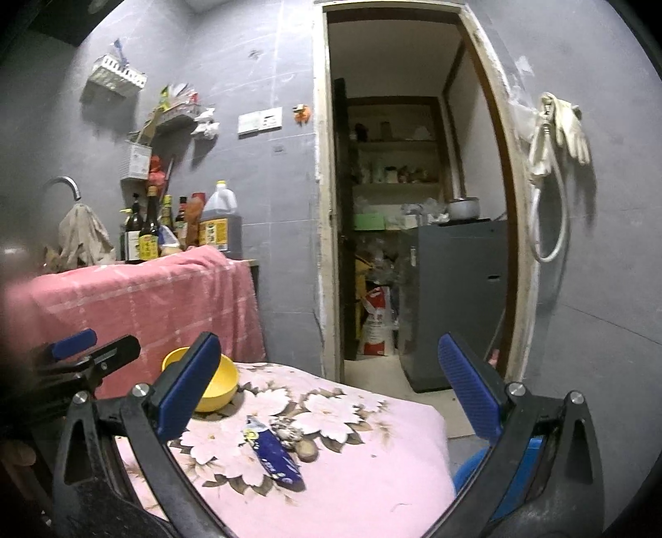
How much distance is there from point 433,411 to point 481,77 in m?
1.21

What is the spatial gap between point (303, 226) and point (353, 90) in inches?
68.00

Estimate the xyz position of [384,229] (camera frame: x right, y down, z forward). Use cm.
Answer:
(43.2, -25.4, 185.6)

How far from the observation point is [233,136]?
813 mm

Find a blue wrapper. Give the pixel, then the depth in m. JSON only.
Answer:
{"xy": [276, 455], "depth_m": 0.261}

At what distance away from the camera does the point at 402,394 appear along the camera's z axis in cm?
115.4

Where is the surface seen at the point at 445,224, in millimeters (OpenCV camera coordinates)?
(540, -172, 1052)

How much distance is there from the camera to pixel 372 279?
1726 mm

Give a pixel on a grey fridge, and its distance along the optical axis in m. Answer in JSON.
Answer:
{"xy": [455, 298], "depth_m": 1.056}

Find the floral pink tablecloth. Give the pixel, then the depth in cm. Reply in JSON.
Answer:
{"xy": [372, 476], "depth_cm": 23.0}

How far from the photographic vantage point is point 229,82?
0.81m

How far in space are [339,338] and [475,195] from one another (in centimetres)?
132.9

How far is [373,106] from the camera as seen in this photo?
6.257ft

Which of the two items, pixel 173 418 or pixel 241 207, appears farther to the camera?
pixel 241 207

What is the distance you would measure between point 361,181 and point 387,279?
0.82 meters

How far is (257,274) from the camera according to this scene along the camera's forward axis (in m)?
0.83

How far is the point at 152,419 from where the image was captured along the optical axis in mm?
54

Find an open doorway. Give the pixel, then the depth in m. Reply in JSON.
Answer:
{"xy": [414, 207], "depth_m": 1.982}

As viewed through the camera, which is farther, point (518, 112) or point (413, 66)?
point (413, 66)

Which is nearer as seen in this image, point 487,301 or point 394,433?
point 394,433

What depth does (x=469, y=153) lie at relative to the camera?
142.1cm
